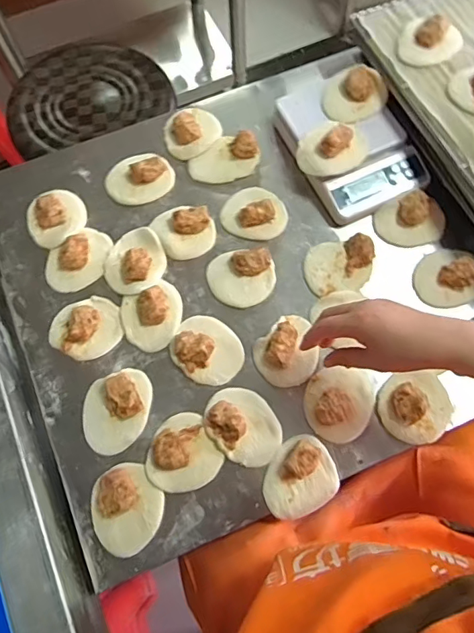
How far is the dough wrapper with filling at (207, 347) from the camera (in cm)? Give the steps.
Edges: (169, 350), (244, 350)
Real span: about 9.6 cm
Span in pixels = 244 - 169 = 75 px
Focal length: about 480 px
Distance = focal length * real span / span in pixels = 480 * 9.6 / 75 = 61.4 cm
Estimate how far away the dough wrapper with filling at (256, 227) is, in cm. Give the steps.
Edges: (219, 215), (288, 215)
Real span: about 10.0 cm
Span in pixels = 288 - 219 = 69 px
Distance = focal length * real span / span in pixels = 480 * 10.0 / 69 = 69.6 cm
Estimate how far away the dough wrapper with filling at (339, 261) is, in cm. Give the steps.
Edges: (303, 265), (372, 265)
Real span: about 9.6 cm
Span in pixels = 372 - 303 = 69 px
Distance = focal length * real span / span in pixels = 480 * 9.6 / 69 = 66.8 cm
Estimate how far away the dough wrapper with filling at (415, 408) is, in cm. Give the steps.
Edges: (376, 408), (453, 408)
Real span: about 9.5 cm
Span in pixels = 453 - 376 = 77 px
Distance = focal length * real span / span in pixels = 480 * 9.5 / 77 = 59.2 cm
